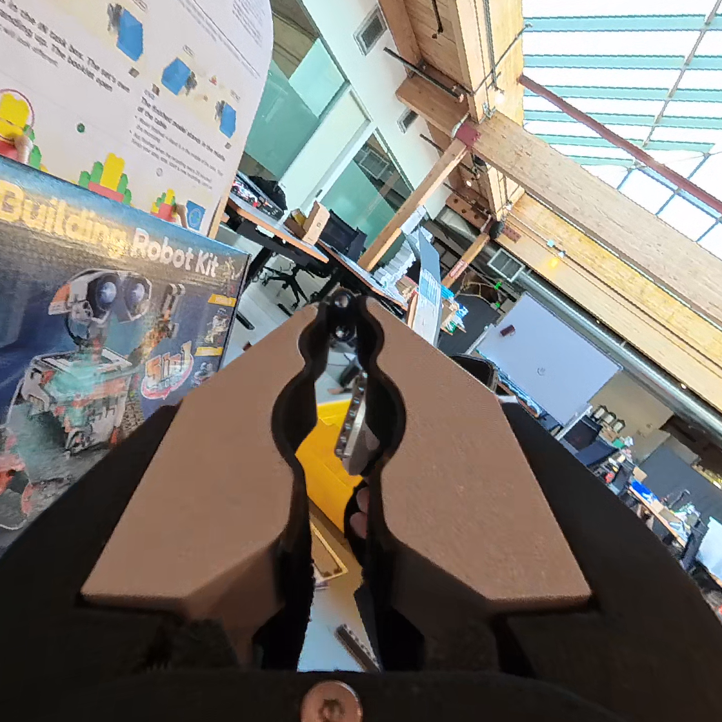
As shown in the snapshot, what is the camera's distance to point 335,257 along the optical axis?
483.8cm

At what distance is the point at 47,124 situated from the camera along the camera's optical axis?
0.333 meters

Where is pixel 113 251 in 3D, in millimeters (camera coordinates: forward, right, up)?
(321, -157, 69)

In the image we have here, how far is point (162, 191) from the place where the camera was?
451 millimetres

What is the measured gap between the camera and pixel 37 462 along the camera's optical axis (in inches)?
12.32

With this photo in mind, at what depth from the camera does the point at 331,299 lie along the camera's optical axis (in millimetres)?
135

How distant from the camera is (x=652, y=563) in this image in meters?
0.069

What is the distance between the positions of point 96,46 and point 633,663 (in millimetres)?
429

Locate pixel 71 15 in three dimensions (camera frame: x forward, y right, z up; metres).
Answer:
(0.319, -0.183, 0.218)

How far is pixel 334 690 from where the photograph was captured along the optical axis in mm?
53

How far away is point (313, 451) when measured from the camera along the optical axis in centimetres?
67.8

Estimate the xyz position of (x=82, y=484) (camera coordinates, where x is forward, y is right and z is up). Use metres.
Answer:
(0.079, -0.043, -0.019)

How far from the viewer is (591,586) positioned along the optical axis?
0.067 m

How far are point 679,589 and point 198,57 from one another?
19.16 inches
